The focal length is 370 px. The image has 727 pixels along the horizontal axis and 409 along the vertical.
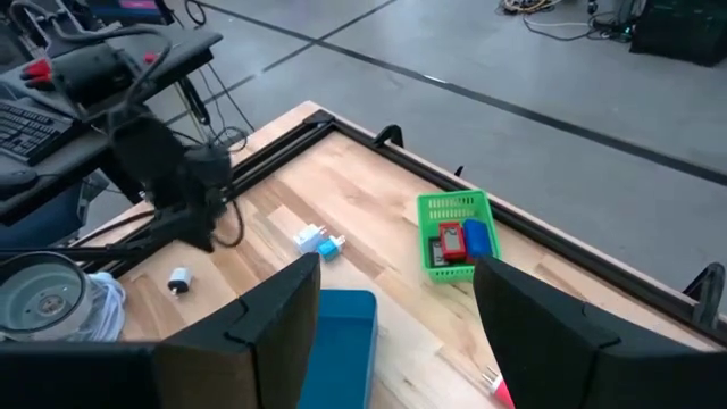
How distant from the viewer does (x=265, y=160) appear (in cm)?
84.8

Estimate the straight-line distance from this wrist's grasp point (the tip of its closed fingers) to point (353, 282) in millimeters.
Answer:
510

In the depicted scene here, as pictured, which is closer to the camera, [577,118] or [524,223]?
[524,223]

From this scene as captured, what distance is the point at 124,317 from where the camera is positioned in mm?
633

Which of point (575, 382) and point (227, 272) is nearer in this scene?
point (575, 382)

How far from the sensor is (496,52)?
9.152 feet

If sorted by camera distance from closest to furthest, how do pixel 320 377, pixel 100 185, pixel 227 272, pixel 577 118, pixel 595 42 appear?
pixel 320 377
pixel 227 272
pixel 100 185
pixel 577 118
pixel 595 42

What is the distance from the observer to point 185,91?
4.833 ft

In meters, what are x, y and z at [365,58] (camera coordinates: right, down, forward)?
(0.018, -1.241, 3.088)

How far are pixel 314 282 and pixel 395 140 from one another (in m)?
0.752

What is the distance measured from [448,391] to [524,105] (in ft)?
7.289

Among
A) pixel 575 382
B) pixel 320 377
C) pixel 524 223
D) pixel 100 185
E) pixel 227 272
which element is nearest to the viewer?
pixel 575 382

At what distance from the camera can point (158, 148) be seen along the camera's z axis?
1.253 ft

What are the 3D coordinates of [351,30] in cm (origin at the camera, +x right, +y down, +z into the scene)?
(-11.0, -168.2, 350.6)

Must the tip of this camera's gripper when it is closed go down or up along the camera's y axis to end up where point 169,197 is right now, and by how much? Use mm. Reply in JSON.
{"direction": "up", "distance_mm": 29}

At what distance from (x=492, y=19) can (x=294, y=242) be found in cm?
328.5

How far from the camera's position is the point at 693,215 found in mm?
1581

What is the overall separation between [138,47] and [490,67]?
7.551 feet

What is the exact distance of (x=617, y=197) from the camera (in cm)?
171.3

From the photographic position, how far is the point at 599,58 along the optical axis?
2516 millimetres

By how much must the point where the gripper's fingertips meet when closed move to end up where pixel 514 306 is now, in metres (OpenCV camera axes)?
(0.023, 0.004, -0.027)

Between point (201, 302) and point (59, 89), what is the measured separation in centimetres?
38.3

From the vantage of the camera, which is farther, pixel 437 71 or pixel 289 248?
pixel 437 71

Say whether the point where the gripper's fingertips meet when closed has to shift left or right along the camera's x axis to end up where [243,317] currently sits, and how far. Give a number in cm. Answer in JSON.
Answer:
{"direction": "left", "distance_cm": 3.2}

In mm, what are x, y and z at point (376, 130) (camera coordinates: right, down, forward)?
(87, -494, 2386)

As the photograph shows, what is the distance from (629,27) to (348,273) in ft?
10.295

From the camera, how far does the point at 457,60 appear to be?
110.68 inches
